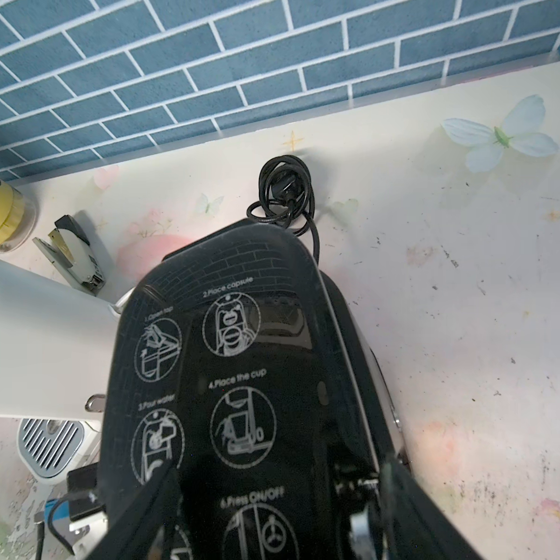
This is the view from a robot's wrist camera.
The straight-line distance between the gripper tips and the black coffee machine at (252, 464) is 1.2 centimeters.
